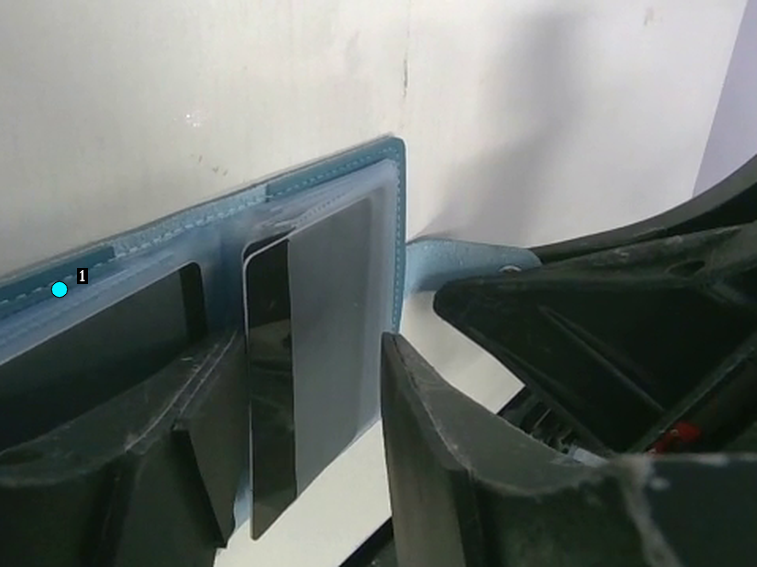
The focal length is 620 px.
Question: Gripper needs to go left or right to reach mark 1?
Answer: Left.

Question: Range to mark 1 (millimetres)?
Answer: 116 millimetres.

